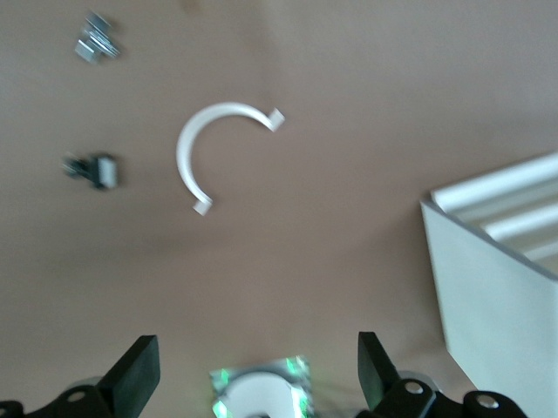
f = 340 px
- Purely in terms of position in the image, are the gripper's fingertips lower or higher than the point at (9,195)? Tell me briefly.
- The gripper's fingertips are lower in the image.
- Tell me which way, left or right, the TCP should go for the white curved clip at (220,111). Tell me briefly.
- Left, no doubt.
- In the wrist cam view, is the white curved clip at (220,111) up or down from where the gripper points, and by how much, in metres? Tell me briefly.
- A correction of 0.183 m up.
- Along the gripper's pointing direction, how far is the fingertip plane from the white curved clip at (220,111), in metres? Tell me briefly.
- 0.355 m from the fingertips.
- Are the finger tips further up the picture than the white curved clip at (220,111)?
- No.
